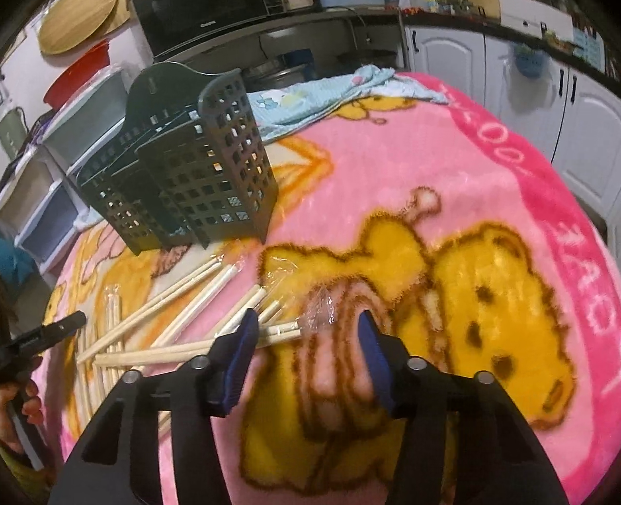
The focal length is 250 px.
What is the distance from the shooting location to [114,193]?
0.518 ft

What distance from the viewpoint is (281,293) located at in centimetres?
15.7

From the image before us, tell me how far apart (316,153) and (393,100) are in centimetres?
18.1

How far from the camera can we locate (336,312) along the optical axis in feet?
0.461

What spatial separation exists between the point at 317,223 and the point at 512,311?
0.154 meters

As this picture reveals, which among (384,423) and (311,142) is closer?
(384,423)

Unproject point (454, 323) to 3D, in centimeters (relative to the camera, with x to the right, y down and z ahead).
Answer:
(8.1, 4.0, 11.7)

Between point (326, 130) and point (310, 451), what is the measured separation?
1.046 ft

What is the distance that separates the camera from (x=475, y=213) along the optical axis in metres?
0.155

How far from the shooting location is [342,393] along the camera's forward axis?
11.1cm

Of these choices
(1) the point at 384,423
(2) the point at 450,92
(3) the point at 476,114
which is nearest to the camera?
(1) the point at 384,423

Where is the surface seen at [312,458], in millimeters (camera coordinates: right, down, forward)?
(1, 104, 91)

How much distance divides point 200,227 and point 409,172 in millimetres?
187

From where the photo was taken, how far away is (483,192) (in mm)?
163

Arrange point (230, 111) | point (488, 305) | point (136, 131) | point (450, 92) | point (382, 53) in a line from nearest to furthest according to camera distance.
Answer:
1. point (488, 305)
2. point (230, 111)
3. point (136, 131)
4. point (450, 92)
5. point (382, 53)

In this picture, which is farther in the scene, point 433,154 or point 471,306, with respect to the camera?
point 433,154

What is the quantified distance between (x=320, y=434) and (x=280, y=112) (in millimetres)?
376

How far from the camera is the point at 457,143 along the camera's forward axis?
213mm

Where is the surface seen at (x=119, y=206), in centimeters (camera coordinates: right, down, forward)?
(-17.6, -4.3, 17.2)

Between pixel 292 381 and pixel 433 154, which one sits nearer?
pixel 292 381

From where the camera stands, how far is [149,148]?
0.124 m

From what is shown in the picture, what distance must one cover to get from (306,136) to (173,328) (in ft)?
0.847

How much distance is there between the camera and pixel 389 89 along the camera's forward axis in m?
0.340
